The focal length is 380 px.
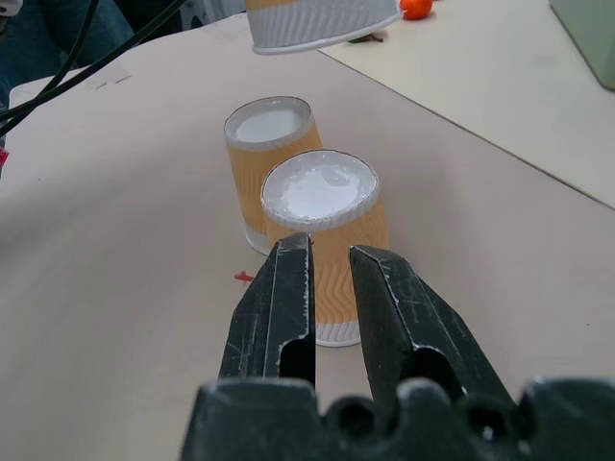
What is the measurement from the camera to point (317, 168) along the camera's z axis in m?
0.18

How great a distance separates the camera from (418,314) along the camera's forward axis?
0.219 ft

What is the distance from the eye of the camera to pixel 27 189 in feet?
1.26

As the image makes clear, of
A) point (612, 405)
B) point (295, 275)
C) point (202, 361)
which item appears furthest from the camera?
point (202, 361)

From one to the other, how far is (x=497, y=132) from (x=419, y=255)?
6.53 inches

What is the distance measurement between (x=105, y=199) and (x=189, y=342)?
0.623 ft

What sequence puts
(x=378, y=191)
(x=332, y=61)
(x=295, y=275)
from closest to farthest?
(x=295, y=275), (x=378, y=191), (x=332, y=61)

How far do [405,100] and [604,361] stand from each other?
298mm

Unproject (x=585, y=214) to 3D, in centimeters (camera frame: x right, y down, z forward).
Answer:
(19.2, -1.0, 25.4)

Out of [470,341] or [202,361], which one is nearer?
[470,341]

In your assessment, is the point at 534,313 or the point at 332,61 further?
the point at 332,61

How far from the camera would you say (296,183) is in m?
0.18

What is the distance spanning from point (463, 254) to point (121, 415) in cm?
22.5

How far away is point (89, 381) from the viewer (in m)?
0.22

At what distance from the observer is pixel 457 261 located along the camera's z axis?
0.794ft

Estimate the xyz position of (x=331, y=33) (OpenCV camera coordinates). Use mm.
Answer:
(14, -95, 182)

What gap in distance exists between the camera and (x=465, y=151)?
12.74 inches

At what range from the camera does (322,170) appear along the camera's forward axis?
18.1 cm

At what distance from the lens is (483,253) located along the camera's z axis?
0.801 ft

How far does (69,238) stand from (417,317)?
333mm

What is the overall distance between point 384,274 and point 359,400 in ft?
0.08

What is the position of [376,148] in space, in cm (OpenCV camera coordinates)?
(6.8, -7.4, 34.7)

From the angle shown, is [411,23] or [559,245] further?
[411,23]
